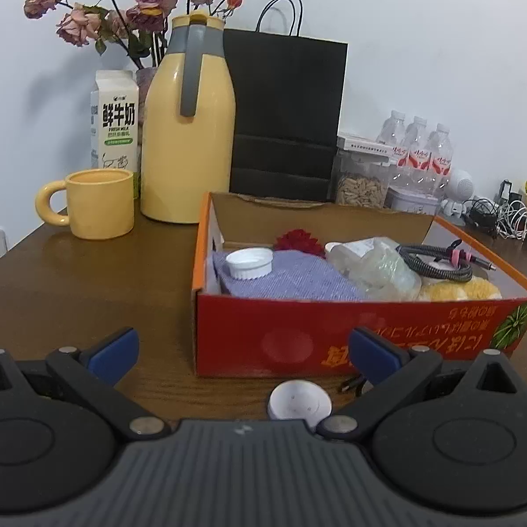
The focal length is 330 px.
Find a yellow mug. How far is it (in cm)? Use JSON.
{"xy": [98, 205], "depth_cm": 38.4}
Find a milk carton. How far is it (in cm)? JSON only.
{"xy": [115, 121], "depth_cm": 49.3}
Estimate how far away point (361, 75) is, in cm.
61.6
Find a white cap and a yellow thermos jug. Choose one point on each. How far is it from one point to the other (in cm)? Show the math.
White cap: pixel (250, 262), depth ≈ 27.6 cm
Yellow thermos jug: pixel (186, 129), depth ≈ 42.1 cm
Offset across the image ≈ 19.0 cm
Depth offset = 42.1 - 27.6 = 14.5 cm
Distance = √(offset across the image² + depth offset²) = √(19.0² + 14.5²) = 23.9 cm
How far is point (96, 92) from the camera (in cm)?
46.7
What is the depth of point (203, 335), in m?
0.20
